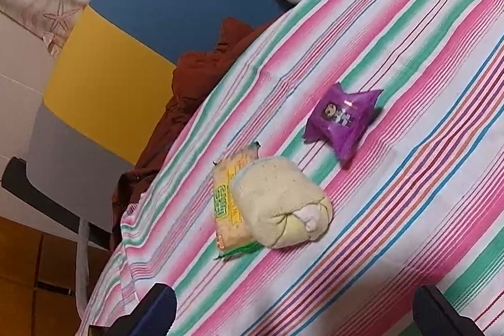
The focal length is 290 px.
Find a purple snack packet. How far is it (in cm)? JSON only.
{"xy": [342, 116], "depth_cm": 18.7}
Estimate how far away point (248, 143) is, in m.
0.292
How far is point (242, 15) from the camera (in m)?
0.705
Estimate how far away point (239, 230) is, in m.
0.238
